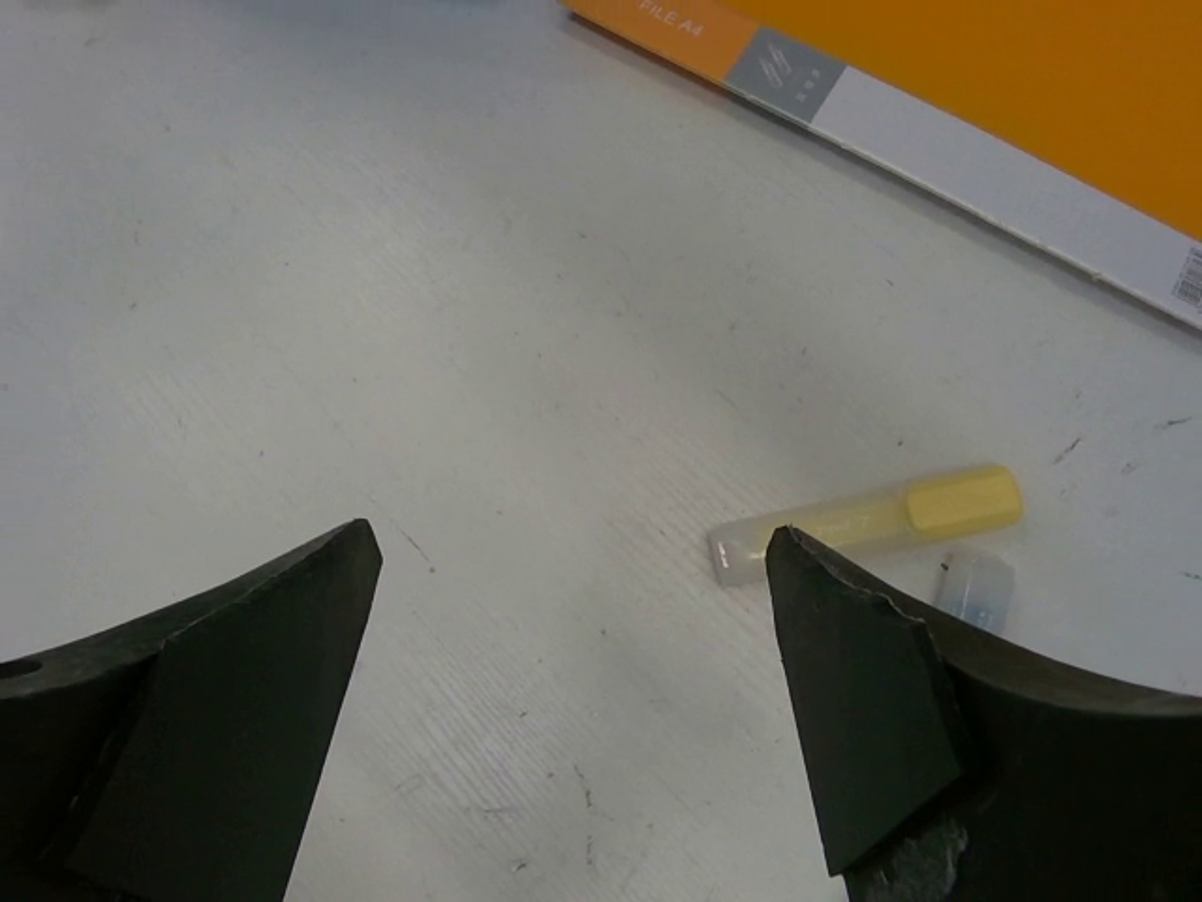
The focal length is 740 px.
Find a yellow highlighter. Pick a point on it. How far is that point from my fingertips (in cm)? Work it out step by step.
Where the fingertips would meet: at (570, 544), depth ≈ 14.9 cm
Yellow highlighter: at (966, 502), depth ≈ 27.1 cm
Ahead = object depth − fingertip depth = 27.1 − 14.9 = 12.2 cm
Right of the fingertips ≈ 14.1 cm
Down from the fingertips ≈ -0.2 cm
Distance = √(ahead² + right² + down²) = √(12.2² + 14.1² + (-0.2)²) = 18.6 cm
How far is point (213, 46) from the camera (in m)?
0.351
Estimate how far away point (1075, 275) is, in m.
0.301
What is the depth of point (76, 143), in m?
0.345
